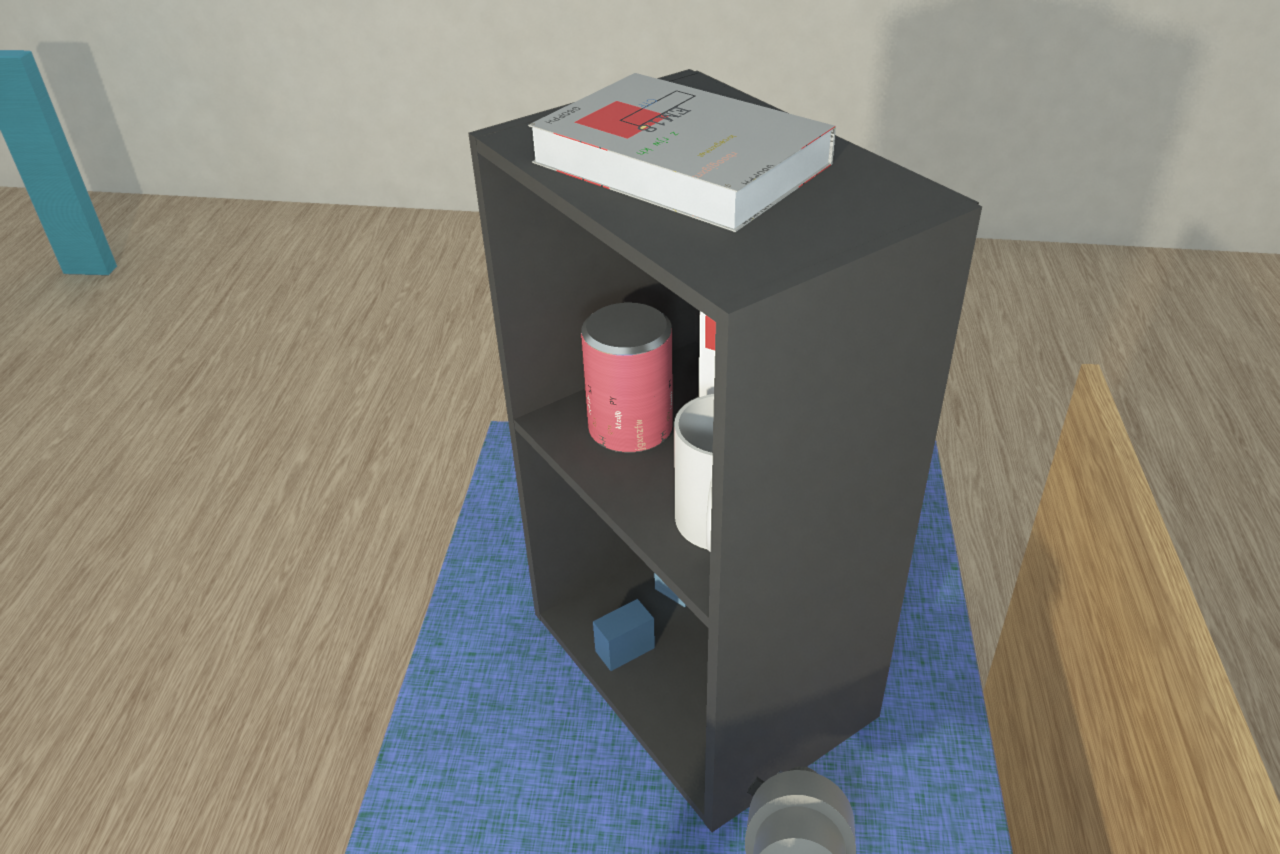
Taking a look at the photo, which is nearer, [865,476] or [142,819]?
[865,476]

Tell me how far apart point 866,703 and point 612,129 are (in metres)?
0.58

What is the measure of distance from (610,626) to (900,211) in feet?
1.74

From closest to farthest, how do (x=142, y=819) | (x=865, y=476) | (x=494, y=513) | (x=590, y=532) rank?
1. (x=865, y=476)
2. (x=590, y=532)
3. (x=494, y=513)
4. (x=142, y=819)

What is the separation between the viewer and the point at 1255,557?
2175mm

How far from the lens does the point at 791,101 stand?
3070 mm

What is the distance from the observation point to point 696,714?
0.99 metres

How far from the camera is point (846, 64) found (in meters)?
2.98

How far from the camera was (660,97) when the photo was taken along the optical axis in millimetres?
736

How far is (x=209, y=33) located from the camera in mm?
3230

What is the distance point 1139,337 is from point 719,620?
2.48 m

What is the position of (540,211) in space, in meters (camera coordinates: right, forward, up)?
(-0.080, 0.825, 0.172)

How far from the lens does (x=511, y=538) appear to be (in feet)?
3.93

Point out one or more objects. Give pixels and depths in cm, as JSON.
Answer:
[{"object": "block", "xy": [624, 634], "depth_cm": 101.2}]

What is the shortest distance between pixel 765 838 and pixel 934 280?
38.8 centimetres

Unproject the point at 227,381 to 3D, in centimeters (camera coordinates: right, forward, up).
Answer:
(-110.6, 276.3, 12.2)

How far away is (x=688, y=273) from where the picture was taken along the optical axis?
601mm

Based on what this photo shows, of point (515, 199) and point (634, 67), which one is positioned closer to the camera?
point (515, 199)
